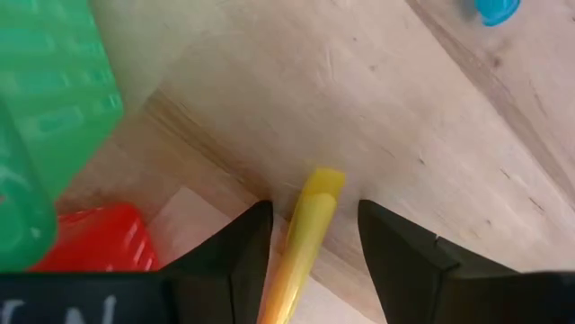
The depth at the spot at column 477, row 40 is nine centimetres.
Between the spot at column 99, row 226 and the yellow marker @ column 306, row 229, the greater distance from the camera belongs to the yellow marker @ column 306, row 229.
In this photo, of the spot at column 52, row 26 and the spot at column 270, row 148, the more distant one is the spot at column 270, row 148.
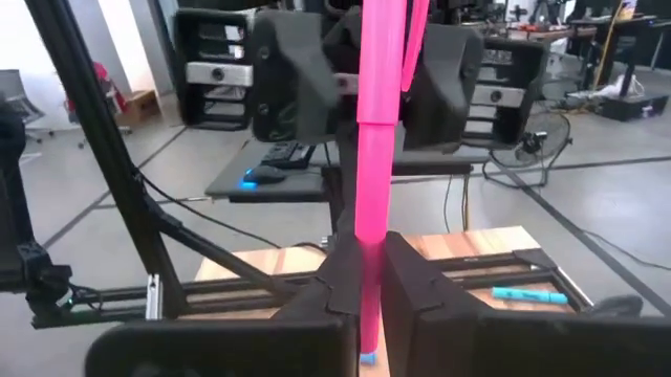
The depth at the spot at column 519, row 179 is two hundred seventy-seven centimetres.
Between the spot at column 29, row 97 and the pink marker @ column 376, row 157, the greater distance from the camera belongs to the spot at column 29, row 97.
In this photo, of the spot at column 259, row 104 and the spot at column 576, row 133, the more distant one is the spot at column 576, row 133.
